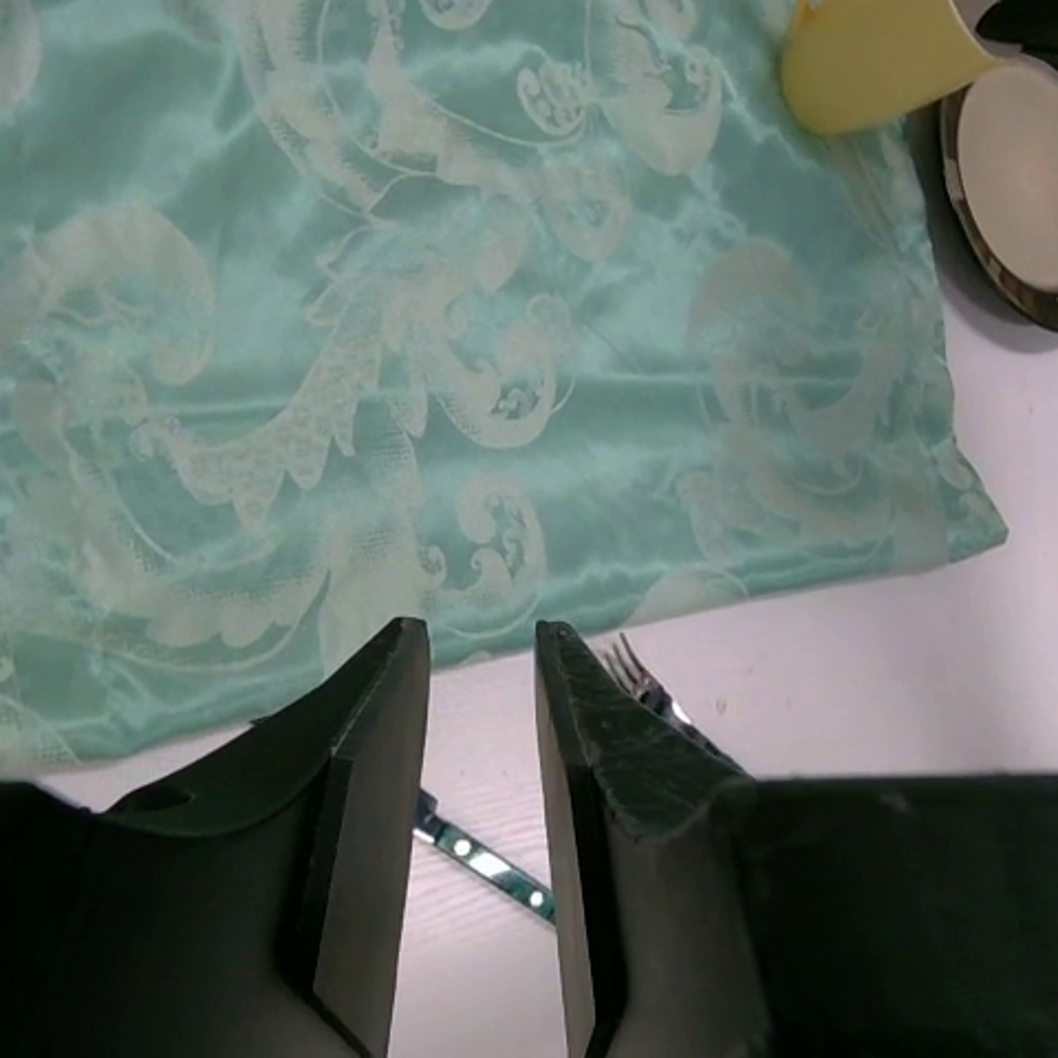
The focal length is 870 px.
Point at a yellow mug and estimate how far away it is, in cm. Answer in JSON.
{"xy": [865, 60], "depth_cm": 44.2}
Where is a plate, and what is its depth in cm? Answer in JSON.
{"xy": [1045, 159], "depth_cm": 58.7}
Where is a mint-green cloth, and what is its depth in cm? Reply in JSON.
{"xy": [300, 320], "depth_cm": 36.6}
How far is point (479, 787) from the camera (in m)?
0.40
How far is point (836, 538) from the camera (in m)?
0.49
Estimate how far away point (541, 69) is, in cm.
41.7
